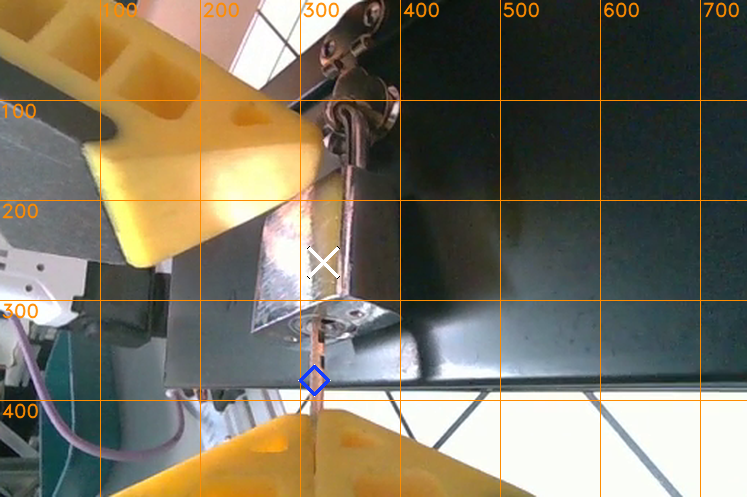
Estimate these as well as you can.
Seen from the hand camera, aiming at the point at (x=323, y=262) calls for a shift up.
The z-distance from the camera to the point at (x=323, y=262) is 100 mm.
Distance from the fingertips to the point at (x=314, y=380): 12 mm.
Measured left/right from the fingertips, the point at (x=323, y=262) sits 2 mm to the right.
